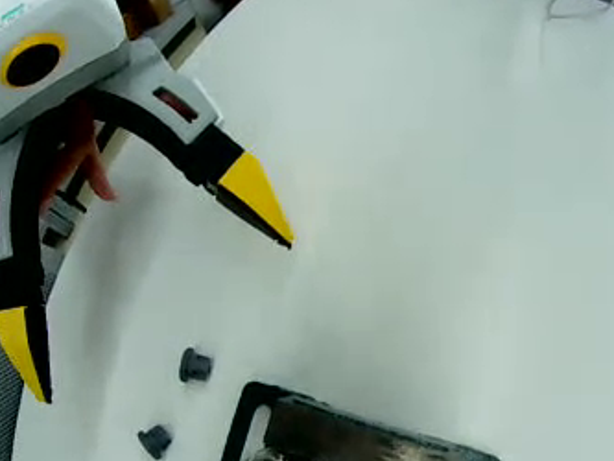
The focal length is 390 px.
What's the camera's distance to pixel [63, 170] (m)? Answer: approximately 0.180 m
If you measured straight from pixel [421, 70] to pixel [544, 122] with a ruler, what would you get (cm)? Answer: approximately 9.7 cm
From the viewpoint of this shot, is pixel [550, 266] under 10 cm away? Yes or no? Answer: no
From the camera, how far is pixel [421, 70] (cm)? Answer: approximately 27.2 cm
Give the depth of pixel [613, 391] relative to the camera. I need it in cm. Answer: approximately 15.0 cm
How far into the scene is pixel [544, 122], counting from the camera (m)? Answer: approximately 0.235 m
